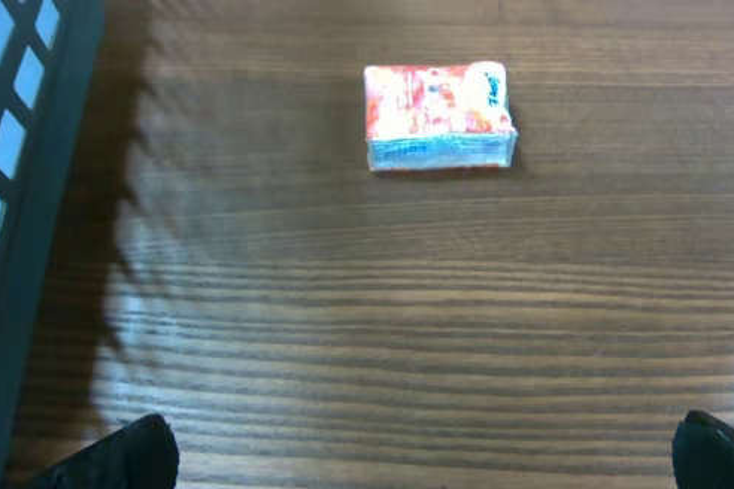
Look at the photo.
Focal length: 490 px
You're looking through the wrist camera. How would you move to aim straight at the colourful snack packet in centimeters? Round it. 0 to the right, 4 up
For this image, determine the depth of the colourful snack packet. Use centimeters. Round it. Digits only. 24
